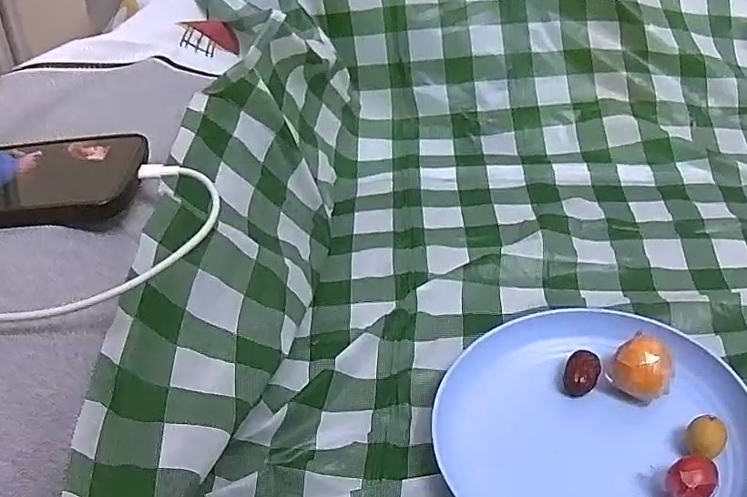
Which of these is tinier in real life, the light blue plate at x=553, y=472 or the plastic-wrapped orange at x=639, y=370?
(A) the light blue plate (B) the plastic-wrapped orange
B
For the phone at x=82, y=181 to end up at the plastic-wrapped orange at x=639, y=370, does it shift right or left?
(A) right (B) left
A
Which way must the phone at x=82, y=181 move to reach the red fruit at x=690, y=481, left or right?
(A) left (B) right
B
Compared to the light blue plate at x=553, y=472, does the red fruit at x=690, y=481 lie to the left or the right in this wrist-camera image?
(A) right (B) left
A
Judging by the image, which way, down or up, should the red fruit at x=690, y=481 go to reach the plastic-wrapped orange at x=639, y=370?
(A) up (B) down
A
